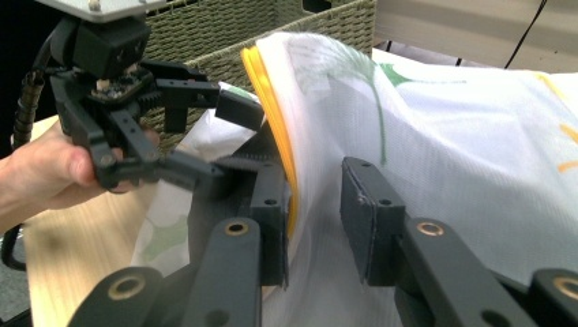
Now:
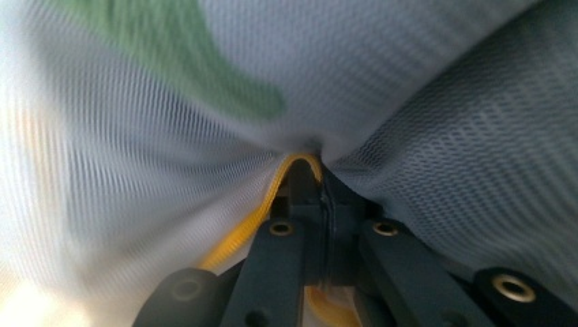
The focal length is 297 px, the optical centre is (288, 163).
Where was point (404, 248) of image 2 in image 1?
on the gripper
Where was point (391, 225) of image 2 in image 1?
on the gripper
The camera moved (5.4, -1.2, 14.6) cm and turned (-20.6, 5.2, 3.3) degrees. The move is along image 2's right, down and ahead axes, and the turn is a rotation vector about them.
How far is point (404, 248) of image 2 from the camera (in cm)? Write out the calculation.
Same point in image 1: it moves with the camera, so can't triangulate
Estimated depth: about 6.3 cm
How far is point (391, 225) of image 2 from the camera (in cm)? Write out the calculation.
Same point in image 1: it moves with the camera, so can't triangulate
Estimated depth: about 7.2 cm
